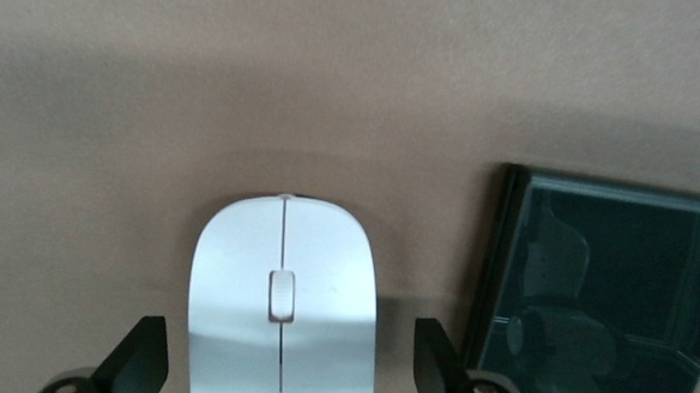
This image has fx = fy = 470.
### how should the end effector move to reach the mouse at (283, 301), relative to itself
[millimeters] No need to be exact.
Left 0 mm, up 30 mm and back 29 mm

